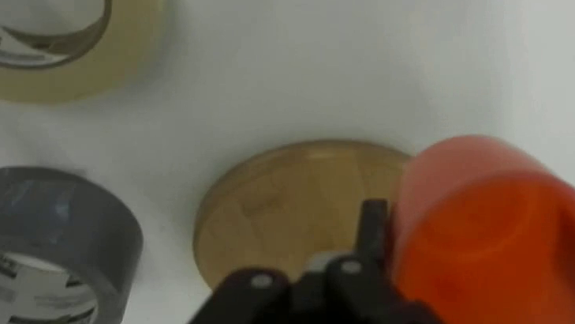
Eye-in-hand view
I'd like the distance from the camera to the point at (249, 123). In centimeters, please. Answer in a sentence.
In camera coordinates, the point at (249, 123) has a depth of 29.7 centimeters.
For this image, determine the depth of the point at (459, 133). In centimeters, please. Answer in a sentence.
The camera is separated from the point at (459, 133) by 29.8 centimeters.
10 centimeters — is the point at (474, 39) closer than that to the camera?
No.
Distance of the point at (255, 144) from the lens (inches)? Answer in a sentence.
The distance from the camera to the point at (255, 144) is 12.0 inches.
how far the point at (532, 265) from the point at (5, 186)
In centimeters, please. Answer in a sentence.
The actual distance between the point at (532, 265) and the point at (5, 186) is close to 25.4 centimeters.
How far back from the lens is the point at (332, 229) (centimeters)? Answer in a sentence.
The distance between the lens and the point at (332, 229) is 31.7 centimeters.
